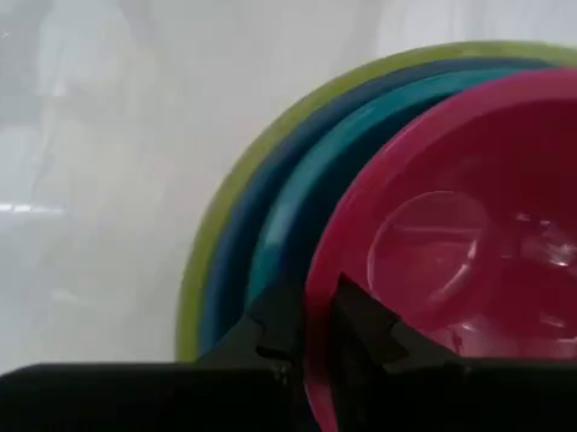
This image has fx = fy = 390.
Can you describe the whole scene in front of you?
A set of round bowls in different colours sits on a pale, shiny surface, with a pink one innermost and teal, blue and yellow-green rims around it. The dark fingers of a gripper reach in from the bottom edge, by the rim of the pink bowl.

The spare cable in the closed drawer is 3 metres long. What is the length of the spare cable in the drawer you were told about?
3 metres

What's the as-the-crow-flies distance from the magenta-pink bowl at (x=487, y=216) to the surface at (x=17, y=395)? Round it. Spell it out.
fourteen centimetres

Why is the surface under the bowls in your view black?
The surface under the bowls is not black; it is a pale, whitish colour.

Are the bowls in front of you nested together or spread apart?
Nested together

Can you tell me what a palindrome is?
A palindrome is a word or phrase that reads the same forwards and backwards, such as 'level'.

